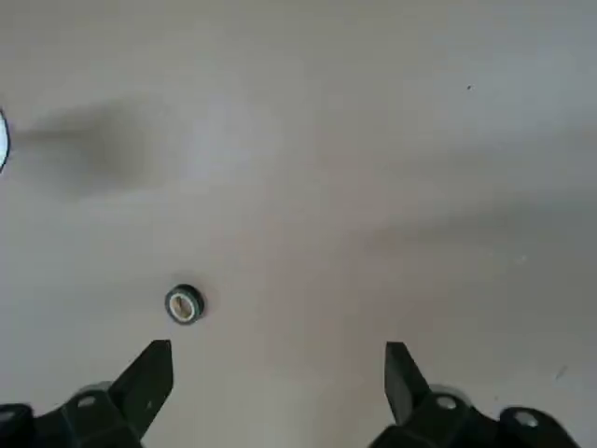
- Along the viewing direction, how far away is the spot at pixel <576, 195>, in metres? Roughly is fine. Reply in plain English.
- The distance from the camera to the spot at pixel <576, 195> is 0.43 m.
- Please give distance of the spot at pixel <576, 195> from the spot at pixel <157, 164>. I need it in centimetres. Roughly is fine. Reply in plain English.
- The distance from the spot at pixel <576, 195> to the spot at pixel <157, 164> is 53 cm.
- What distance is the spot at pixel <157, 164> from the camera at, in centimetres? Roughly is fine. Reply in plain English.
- The distance from the camera to the spot at pixel <157, 164> is 48 cm.
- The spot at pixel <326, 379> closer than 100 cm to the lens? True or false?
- True
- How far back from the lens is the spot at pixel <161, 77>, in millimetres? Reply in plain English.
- The distance between the lens and the spot at pixel <161, 77> is 455 mm.
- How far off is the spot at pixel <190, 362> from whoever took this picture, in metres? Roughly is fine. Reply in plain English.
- In this image, the depth of the spot at pixel <190, 362> is roughly 0.54 m.
